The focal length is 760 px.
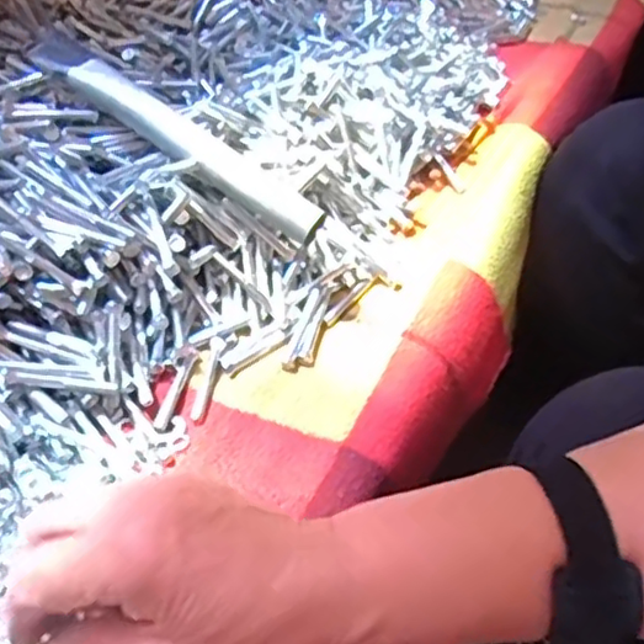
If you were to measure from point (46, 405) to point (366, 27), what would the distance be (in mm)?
480

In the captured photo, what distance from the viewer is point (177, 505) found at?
278 millimetres

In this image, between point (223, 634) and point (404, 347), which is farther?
point (404, 347)

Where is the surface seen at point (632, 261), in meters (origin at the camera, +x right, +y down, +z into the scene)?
(0.231, -0.045, 0.564)

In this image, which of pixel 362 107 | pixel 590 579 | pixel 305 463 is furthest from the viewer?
pixel 362 107

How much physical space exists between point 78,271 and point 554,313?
1.389 feet

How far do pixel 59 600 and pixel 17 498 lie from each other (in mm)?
124

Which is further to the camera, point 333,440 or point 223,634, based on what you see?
point 333,440

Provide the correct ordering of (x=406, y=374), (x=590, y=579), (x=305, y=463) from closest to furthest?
1. (x=590, y=579)
2. (x=305, y=463)
3. (x=406, y=374)

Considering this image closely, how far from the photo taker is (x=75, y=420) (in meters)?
0.406

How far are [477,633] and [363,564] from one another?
0.167 feet

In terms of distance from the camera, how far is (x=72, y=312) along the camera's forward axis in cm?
42.9

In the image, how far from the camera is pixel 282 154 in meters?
0.533

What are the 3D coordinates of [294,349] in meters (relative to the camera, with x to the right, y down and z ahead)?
(-0.017, 0.017, 0.459)

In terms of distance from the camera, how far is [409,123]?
59.4 centimetres

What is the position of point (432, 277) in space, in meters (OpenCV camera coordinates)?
(0.076, -0.030, 0.522)

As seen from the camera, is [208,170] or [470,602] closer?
[470,602]

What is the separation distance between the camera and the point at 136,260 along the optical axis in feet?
1.490

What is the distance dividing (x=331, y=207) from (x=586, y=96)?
0.325 metres

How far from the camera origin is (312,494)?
38.7 centimetres

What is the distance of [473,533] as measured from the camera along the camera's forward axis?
0.288 m

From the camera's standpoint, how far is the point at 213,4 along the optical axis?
681mm

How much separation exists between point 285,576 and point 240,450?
0.146 m
